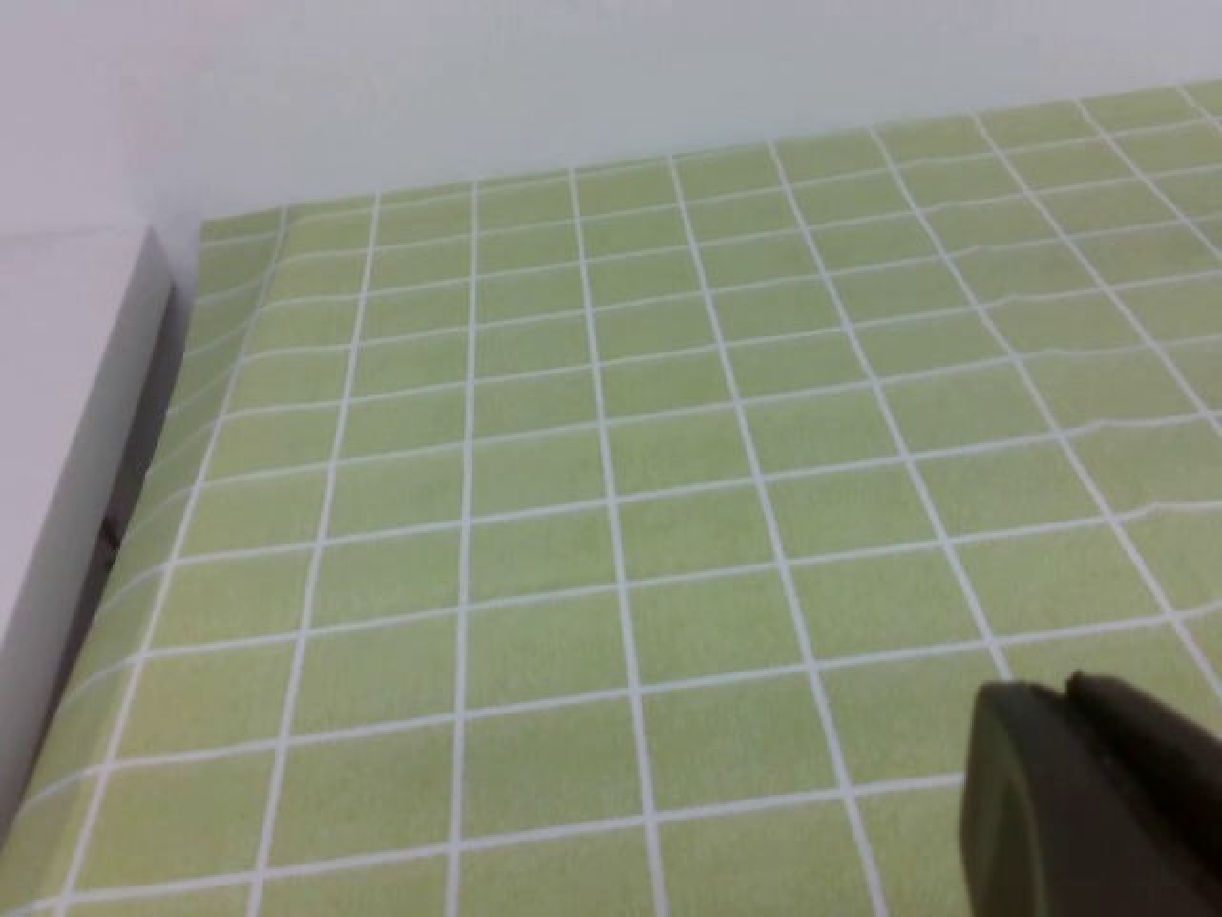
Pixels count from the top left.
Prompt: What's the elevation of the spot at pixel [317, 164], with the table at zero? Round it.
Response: Around 1in.

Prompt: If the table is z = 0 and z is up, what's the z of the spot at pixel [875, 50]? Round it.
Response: Around 2in.

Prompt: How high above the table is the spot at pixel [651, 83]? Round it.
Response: Around 2in.

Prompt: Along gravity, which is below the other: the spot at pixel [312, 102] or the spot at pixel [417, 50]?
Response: The spot at pixel [312, 102].

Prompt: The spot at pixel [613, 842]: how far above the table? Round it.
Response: Around 0in.

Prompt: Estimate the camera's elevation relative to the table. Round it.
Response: Around 11in.

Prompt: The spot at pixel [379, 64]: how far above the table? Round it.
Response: Around 3in.

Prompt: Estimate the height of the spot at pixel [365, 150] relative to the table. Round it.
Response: Around 1in.

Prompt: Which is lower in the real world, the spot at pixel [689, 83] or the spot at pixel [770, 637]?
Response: The spot at pixel [770, 637].

